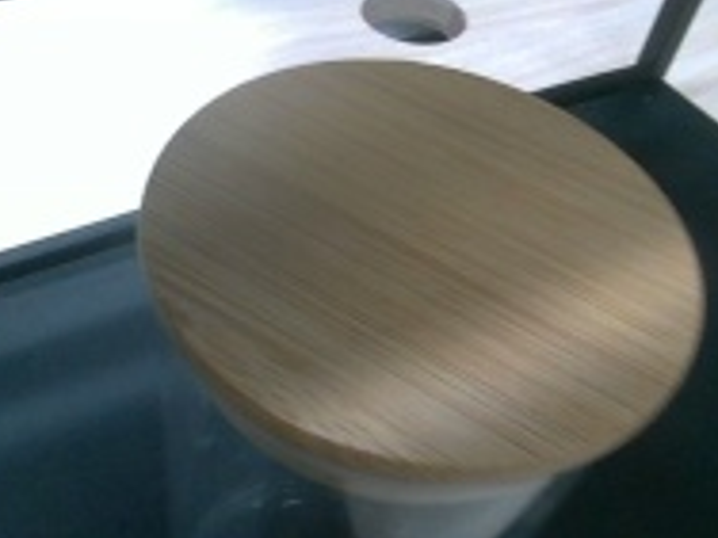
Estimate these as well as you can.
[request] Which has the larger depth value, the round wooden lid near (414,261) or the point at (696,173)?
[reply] point at (696,173)
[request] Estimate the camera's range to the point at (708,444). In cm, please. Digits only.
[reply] 24.7
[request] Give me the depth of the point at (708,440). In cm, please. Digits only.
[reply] 24.8
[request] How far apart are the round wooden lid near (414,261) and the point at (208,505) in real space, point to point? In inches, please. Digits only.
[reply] 1.8
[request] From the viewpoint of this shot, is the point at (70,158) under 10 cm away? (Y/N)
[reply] N
